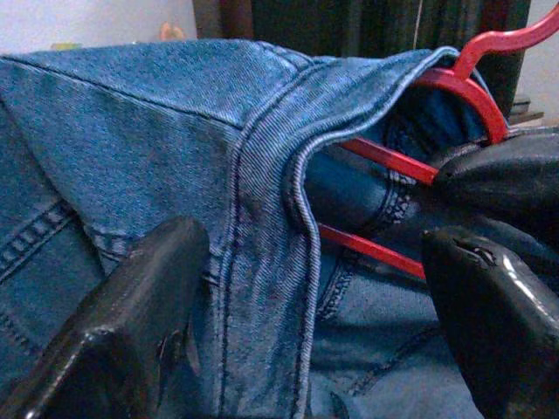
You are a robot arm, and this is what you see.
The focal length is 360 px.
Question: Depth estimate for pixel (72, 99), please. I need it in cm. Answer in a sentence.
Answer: Its depth is about 11.2 centimeters.

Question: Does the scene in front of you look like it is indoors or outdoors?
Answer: Indoors

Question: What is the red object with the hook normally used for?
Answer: It is normally used for hanging up clothes.

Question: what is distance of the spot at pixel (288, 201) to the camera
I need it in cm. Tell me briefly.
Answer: 9.2 centimeters, roughly.

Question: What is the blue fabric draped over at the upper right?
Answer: A red hanger

